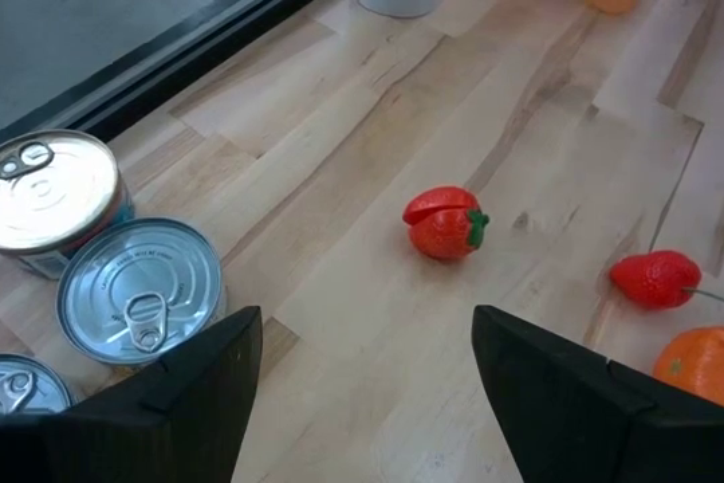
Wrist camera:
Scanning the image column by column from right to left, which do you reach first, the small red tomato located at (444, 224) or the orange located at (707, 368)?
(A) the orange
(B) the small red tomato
A
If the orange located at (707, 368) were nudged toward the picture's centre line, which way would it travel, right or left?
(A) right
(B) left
B
